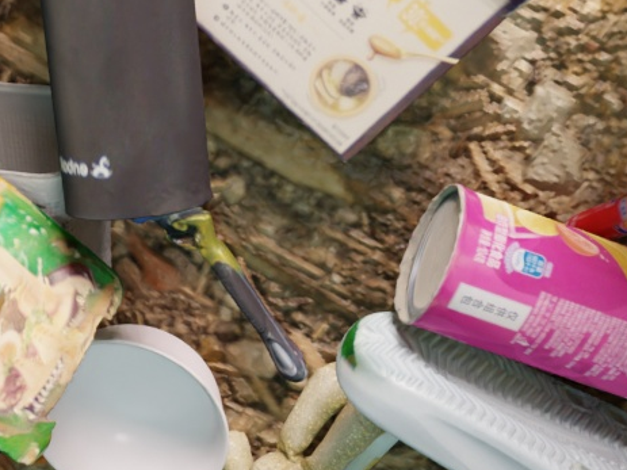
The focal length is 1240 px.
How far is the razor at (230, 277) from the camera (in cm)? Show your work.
Opposite edges: (156, 216), (308, 376)
Physical size across the view ≈ 12.0 cm
Size in pixels = √((308 - 156)² + (376 - 216)²) = 221 px
Distance = focal length × physical size / size in pixels = 1240 × 12.0 / 221 = 67.3 cm
